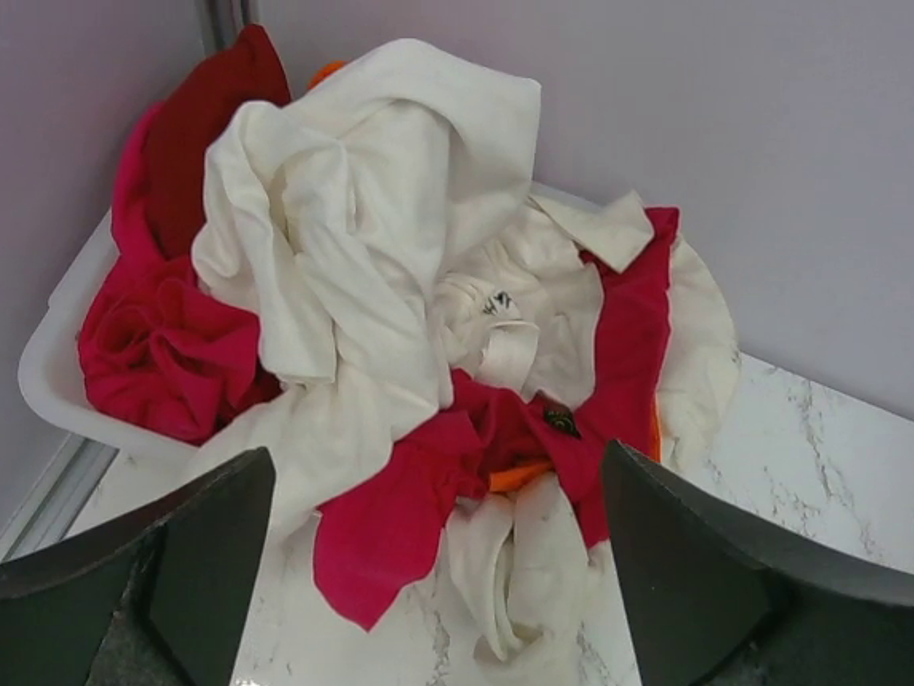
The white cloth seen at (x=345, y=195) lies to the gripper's left.
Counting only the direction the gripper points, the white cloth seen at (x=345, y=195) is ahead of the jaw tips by 6.0 in.
